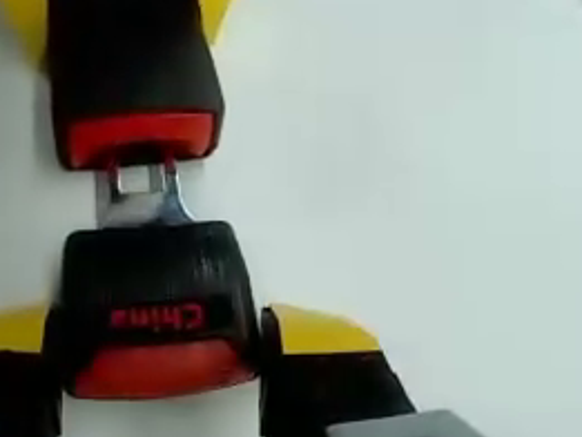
- Determine whether the surface at 141,382 is positioned farther from the camera than the surface at 509,212.
- No.
- How big is the depth gap between the surface at 442,288 and the surface at 10,328? No need to be exact.
- Approximately 9 cm.
- The surface at 235,331 — depth? No need to be exact.
- Looks like 12 cm.
- From the camera's point of view, is the surface at 482,215 more than 50 cm away?
- No.
- How far away from the viewer does the surface at 117,373 sit? No need to be exact.
- 11 cm or so.
- From the surface at 482,215, how far is the surface at 117,373? No need to be exact.
- Around 17 cm, point to point.
